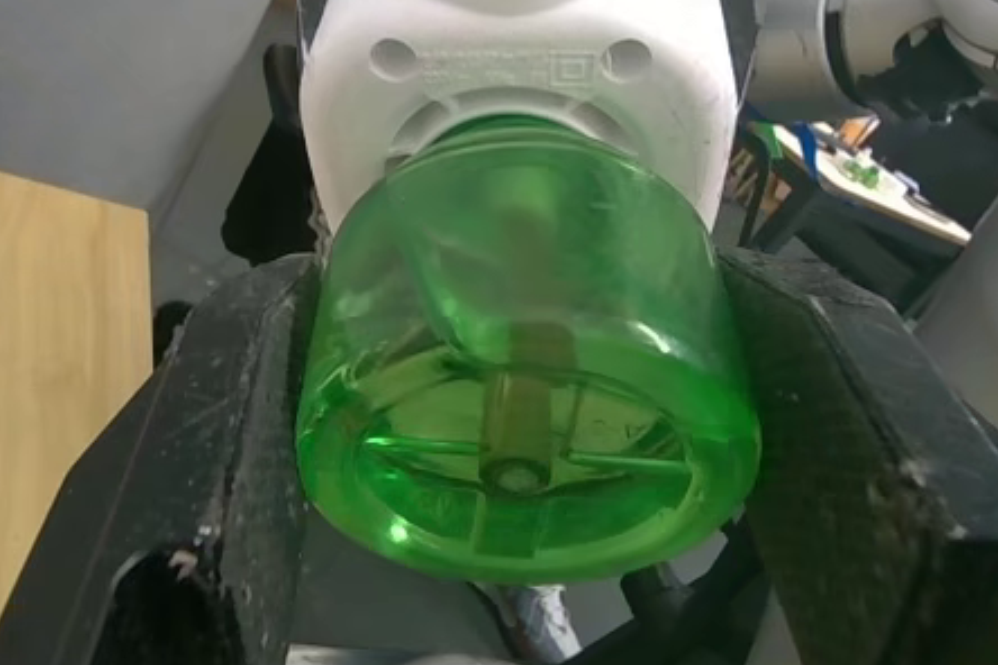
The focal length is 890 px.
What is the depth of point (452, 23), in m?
0.097
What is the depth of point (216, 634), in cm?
6.1
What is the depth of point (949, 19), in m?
0.314
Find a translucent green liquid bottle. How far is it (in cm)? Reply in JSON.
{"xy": [527, 412], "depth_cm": 7.8}
